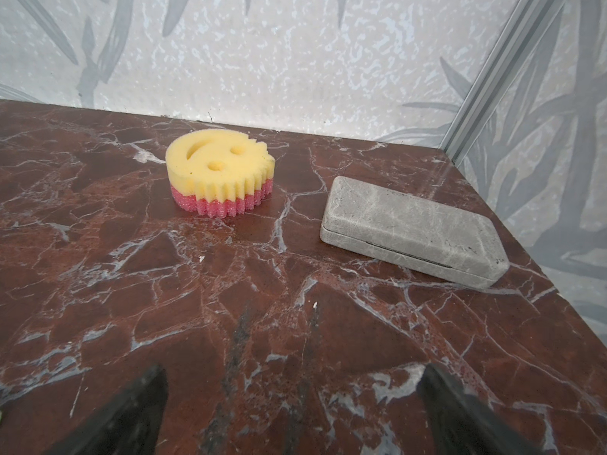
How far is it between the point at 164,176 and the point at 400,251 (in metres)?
0.26

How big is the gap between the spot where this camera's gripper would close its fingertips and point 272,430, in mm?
79

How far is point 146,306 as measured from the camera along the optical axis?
7.08 inches

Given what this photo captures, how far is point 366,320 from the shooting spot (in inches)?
8.05

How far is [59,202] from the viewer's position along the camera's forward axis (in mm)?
228

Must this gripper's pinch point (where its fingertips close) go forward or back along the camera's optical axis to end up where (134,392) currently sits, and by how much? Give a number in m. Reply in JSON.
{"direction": "back", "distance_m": 0.019}

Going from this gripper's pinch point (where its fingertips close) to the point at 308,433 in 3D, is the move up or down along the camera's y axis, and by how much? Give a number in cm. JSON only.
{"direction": "down", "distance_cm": 6.1}

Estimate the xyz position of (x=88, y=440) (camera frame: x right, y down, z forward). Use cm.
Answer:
(-5.2, 4.8, 5.8)

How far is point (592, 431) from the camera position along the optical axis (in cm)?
18.0

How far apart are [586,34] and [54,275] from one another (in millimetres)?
573

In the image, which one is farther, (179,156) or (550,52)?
(550,52)

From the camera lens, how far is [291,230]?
25.6cm

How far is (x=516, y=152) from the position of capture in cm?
37.7

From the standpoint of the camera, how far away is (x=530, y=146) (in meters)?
0.36

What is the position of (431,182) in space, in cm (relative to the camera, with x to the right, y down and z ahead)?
(17.5, -5.8, 36.5)

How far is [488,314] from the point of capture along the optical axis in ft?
0.75

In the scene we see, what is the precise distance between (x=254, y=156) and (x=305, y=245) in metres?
0.10

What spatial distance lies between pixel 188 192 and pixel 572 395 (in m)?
0.34

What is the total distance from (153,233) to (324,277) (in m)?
0.16

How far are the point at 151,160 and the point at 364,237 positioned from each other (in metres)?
0.26

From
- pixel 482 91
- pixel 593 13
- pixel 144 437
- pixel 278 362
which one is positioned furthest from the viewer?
pixel 482 91

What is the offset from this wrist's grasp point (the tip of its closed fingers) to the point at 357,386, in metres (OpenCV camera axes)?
(0.042, 0.047, 0.078)

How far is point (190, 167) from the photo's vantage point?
0.765ft

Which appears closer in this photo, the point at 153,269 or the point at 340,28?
the point at 153,269

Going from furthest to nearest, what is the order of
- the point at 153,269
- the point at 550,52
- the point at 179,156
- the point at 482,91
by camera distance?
the point at 482,91
the point at 550,52
the point at 179,156
the point at 153,269

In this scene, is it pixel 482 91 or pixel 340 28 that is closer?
pixel 340 28

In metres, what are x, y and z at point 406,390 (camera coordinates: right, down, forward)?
(0.069, 0.102, 0.175)
